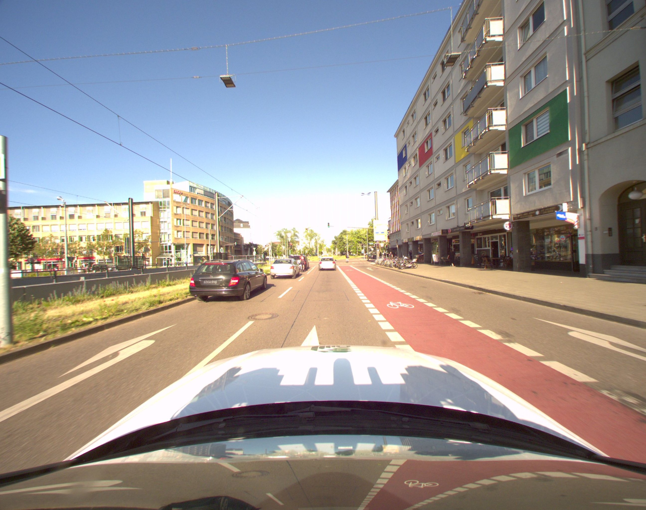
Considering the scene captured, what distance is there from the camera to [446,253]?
25612 mm

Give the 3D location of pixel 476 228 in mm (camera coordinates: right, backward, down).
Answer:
(11928, -19304, -1975)

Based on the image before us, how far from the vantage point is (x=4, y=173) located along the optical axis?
412cm

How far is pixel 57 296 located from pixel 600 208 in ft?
68.6

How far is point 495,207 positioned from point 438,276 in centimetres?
561

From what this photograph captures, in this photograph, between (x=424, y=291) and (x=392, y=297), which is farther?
(x=424, y=291)

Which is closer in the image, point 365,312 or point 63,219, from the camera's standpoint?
point 365,312

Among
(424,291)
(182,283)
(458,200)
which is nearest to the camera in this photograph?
(424,291)

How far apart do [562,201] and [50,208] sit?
11521 centimetres

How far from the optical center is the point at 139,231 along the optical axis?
225ft

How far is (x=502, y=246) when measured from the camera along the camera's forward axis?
19.9 meters

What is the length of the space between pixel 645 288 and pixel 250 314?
12.2 meters

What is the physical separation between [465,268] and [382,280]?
9446 millimetres

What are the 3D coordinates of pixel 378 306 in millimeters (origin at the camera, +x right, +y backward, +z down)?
(1508, -7122, 1549)

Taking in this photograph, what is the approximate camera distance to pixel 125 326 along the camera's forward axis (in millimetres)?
5498

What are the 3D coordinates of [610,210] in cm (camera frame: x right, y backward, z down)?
(1211, -1034, -184)

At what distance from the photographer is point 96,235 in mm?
72767

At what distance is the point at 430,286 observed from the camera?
38.0 feet

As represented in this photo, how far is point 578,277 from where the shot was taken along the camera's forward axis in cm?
1101

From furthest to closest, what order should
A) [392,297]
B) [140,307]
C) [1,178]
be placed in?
1. [392,297]
2. [140,307]
3. [1,178]

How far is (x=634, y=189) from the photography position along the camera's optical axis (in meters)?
9.45

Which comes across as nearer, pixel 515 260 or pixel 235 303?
pixel 235 303

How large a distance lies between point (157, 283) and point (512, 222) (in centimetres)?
2081
